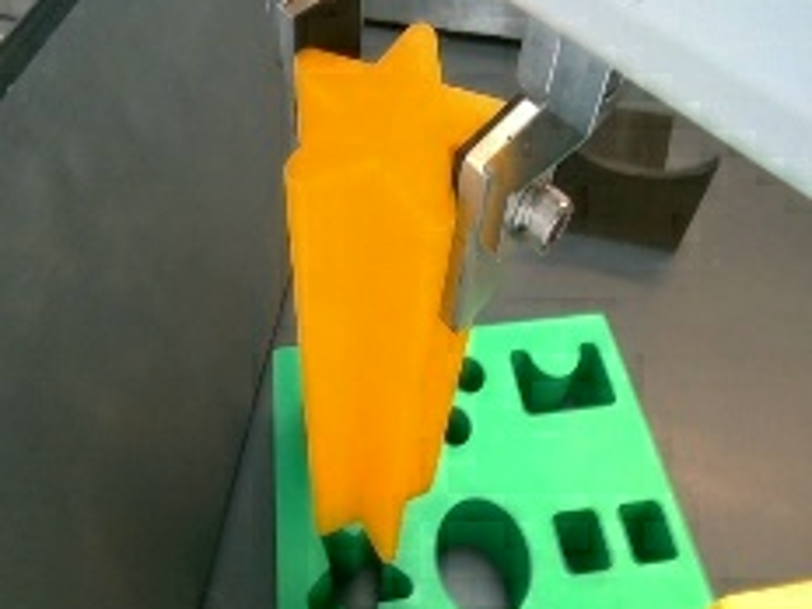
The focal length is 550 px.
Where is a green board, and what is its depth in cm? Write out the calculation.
Pixel: (551, 477)
Endpoints: (278, 544), (691, 544)
Apparent size = 691 - 278 = 413 px
Real size ~ 23.0 cm
Depth = focal length * real size / apparent size = 550 * 23.0 / 413 = 30.6 cm
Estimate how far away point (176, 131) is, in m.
0.40
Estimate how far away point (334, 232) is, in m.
0.13
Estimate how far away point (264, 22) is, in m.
0.50
